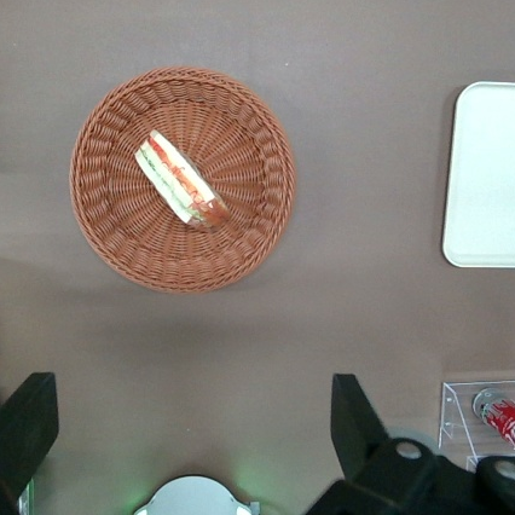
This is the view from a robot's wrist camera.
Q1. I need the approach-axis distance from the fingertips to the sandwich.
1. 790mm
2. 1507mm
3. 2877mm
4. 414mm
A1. 4.

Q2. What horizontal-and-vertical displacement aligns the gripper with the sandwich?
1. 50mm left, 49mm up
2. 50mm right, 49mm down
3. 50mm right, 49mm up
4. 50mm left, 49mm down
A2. 1.

